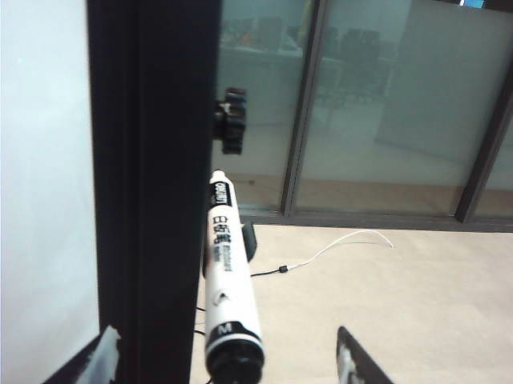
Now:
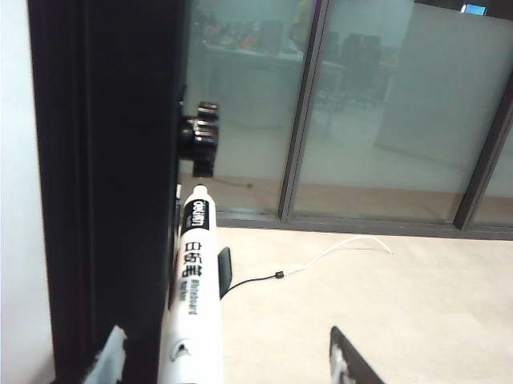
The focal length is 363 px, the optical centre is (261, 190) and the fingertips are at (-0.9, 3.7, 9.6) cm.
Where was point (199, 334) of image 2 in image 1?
[236, 286]
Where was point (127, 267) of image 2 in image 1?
[171, 231]
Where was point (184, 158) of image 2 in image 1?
[216, 137]
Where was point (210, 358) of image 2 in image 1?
[247, 304]
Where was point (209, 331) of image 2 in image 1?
[243, 284]
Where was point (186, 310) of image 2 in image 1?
[222, 268]
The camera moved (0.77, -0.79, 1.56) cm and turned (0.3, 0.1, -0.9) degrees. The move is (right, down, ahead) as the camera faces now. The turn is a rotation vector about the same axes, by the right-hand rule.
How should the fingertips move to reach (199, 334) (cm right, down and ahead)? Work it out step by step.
Match in image 1: (236, 286)
Lens distortion: small
Without the rotation = (236, 286) rotated by (-0.3, -0.1, 0.9) degrees = (234, 288)
Shift in y = 288 - 334 = -46 px
Pixels from centre = 288 - 190 = 98 px
Depth = (focal length × move down - pixels from centre × move ahead) / shift = (363 × (-0.79) - 98 × 1.56) / (-46) = (-286.77 - 152.88) / (-46) = -439.65 / (-46) = 9.6 cm
Right of the camera = (x - centre x) × depth / focal length = (199 - 261) × 9.6 / 363 = -1.6 cm
Down from the camera = (y - centre y) × depth / focal length = (334 - 190) × 9.6 / 363 = 3.8 cm
From the fingertips = (right, down, depth) - fingertips = (-1.6, 3.8, 9.6) - (-0.9, 3.7, 9.6) = (-0.7, 0.1, 0.0) cm
Is that point where the fingertips would close? yes
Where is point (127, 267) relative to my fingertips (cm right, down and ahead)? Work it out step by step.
Match in image 1: (171, 231)
Lens distortion: small
Without the rotation = (171, 231) rotated by (-0.3, -0.1, 0.9) degrees = (170, 232)
Shift in x = 170 - 127 = 43 px
Pixels from centre = 170 - 261 = -91 px
Depth = (focal length × move right - pixels from centre × move ahead) / shift = (363 × 0.77 - (-91) × 1.56) / 43 = (279.51 - (-141.96)) / 43 = 421.47 / 43 = 9.8 cm
Right of the camera = (x - centre x) × depth / focal length = (127 - 261) × 9.8 / 363 = -3.6 cm
Down from the camera = (y - centre y) × depth / focal length = (267 - 190) × 9.8 / 363 = 2.1 cm
From the fingertips = (right, down, depth) - fingertips = (-3.6, 2.1, 9.8) - (-0.9, 3.7, 9.6) = (-2.7, -1.6, 0.2) cm
Is that point where the fingertips would close? maybe
